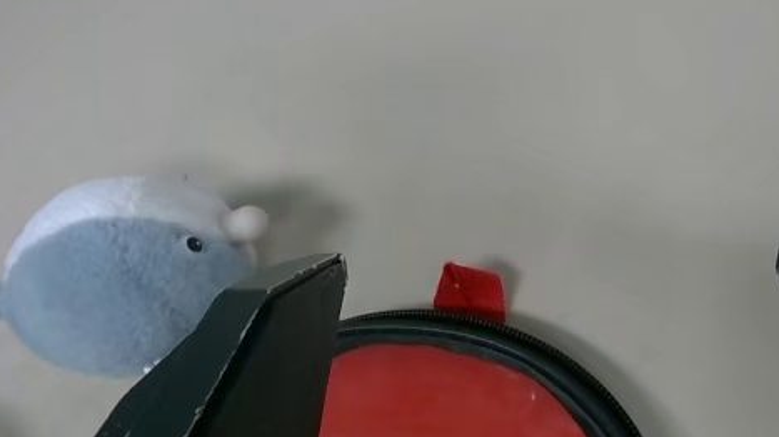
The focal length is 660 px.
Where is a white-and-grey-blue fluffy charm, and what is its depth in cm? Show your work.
Position in the image: (115, 271)
Opposite edges: (55, 363), (187, 182)
Span in pixels = √((187 − 55)² + (363 − 182)²) = 224 px
Real span ≈ 7.1 cm
Depth = focal length × real span ÷ span in pixels = 660 × 7.1 ÷ 224 = 20.9 cm
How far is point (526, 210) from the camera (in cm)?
24.5
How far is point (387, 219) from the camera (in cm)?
25.8
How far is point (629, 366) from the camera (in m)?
0.20
